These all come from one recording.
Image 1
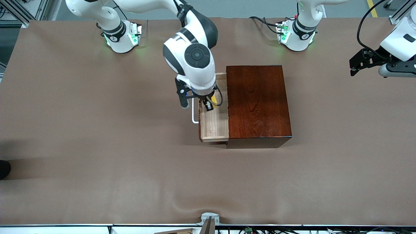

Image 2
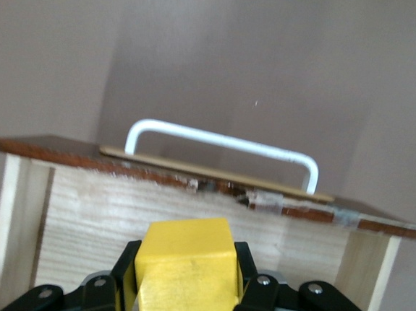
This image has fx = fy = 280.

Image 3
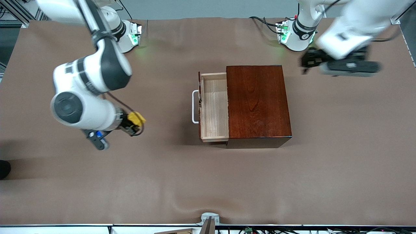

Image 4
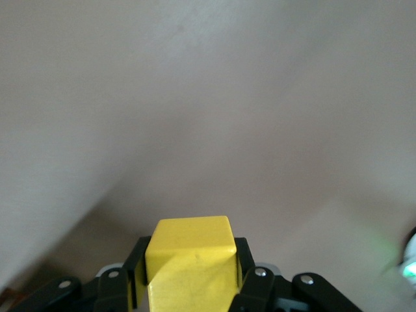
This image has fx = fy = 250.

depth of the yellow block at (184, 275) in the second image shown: 5.1 inches
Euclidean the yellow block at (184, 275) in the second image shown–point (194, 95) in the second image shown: 10.7 inches
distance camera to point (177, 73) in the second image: 14.2 inches
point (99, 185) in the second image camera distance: 10.2 inches
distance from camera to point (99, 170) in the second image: 7.6 inches
